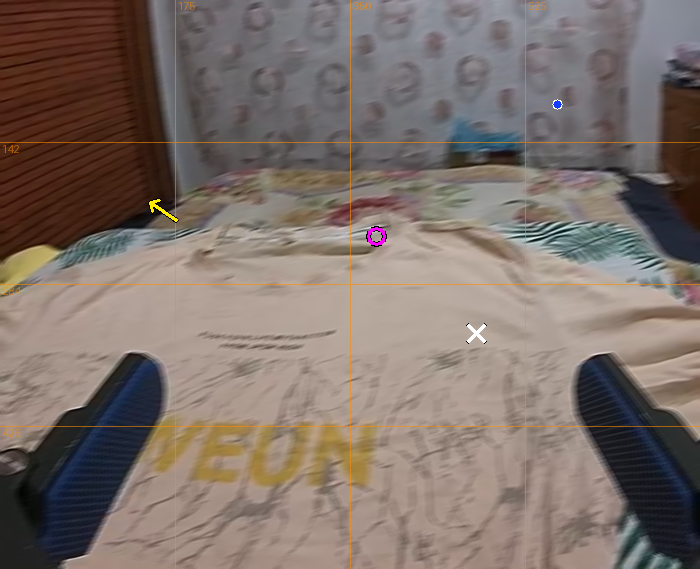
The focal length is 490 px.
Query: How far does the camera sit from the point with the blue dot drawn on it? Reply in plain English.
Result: The point with the blue dot drawn on it is at a depth of 1.93 m.
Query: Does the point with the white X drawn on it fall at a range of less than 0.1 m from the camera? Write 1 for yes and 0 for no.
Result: 0
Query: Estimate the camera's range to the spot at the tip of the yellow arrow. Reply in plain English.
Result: The range from the camera to the spot at the tip of the yellow arrow is 1.44 m.
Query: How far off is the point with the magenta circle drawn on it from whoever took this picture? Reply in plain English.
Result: From the lens, the point with the magenta circle drawn on it is about 0.50 m away.
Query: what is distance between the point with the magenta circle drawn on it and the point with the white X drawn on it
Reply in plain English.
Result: The direct distance between the point with the magenta circle drawn on it and the point with the white X drawn on it works out to 0.19 m.
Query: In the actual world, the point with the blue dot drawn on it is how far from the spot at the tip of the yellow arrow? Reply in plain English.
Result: The 3D distance between the point with the blue dot drawn on it and the spot at the tip of the yellow arrow comes to 1.73 m.
